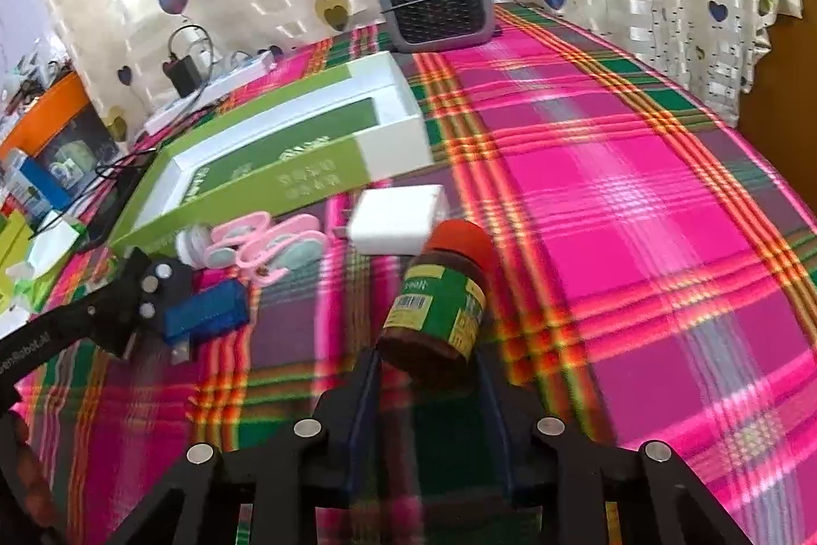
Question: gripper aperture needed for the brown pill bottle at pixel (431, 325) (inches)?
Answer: Approximately 1.1 inches.

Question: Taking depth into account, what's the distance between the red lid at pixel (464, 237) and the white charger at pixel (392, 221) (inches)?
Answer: Approximately 1.5 inches.

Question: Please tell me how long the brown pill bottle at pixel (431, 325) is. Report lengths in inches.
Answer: Approximately 2.5 inches.

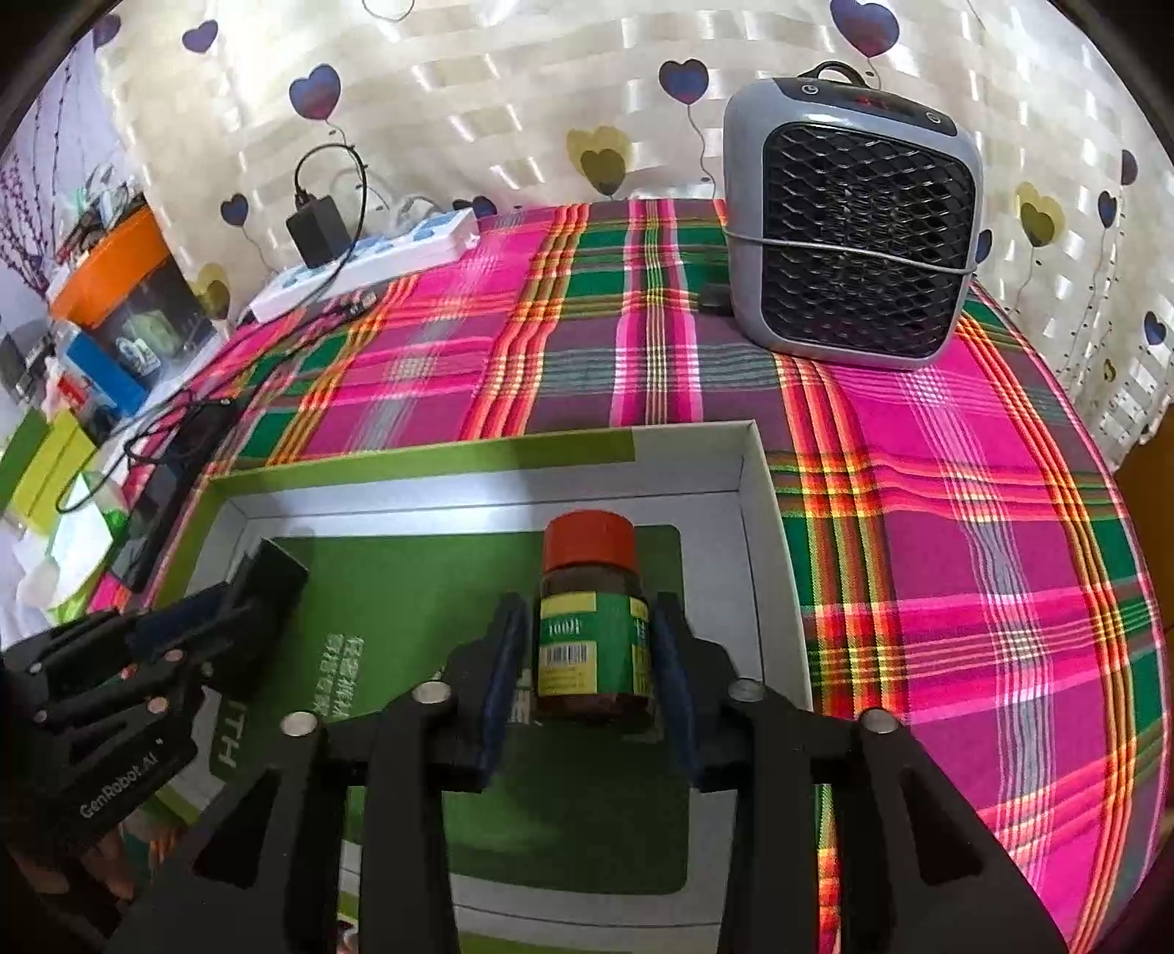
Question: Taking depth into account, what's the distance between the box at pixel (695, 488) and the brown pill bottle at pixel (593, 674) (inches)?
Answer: Approximately 3.0 inches.

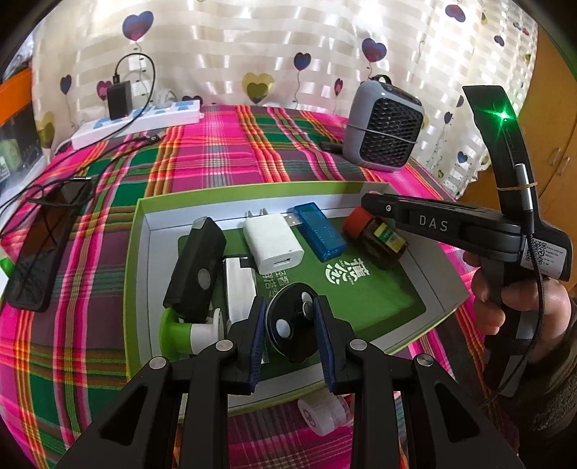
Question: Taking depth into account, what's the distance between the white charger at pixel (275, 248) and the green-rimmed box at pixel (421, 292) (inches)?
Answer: Approximately 5.5 inches.

